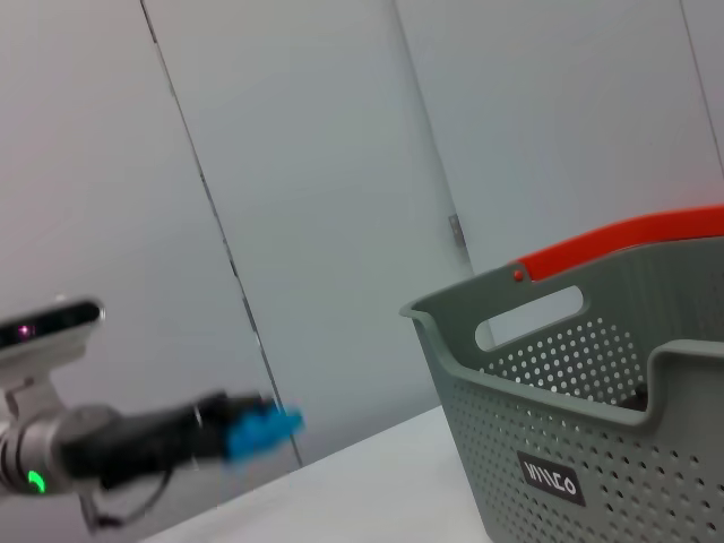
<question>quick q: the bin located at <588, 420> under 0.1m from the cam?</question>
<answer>No</answer>
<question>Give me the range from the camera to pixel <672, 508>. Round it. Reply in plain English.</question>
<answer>I'd estimate 0.31m.</answer>
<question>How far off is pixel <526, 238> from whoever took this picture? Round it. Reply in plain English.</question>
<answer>Close to 0.80m.</answer>
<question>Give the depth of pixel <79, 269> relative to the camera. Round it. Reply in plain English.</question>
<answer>Roughly 0.84m.</answer>
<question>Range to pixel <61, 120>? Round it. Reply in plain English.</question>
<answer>Estimated at 0.83m.</answer>
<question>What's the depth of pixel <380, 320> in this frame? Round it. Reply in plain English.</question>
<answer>0.92m, roughly.</answer>
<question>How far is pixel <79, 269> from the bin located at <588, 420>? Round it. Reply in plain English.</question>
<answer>Around 0.68m, point to point.</answer>
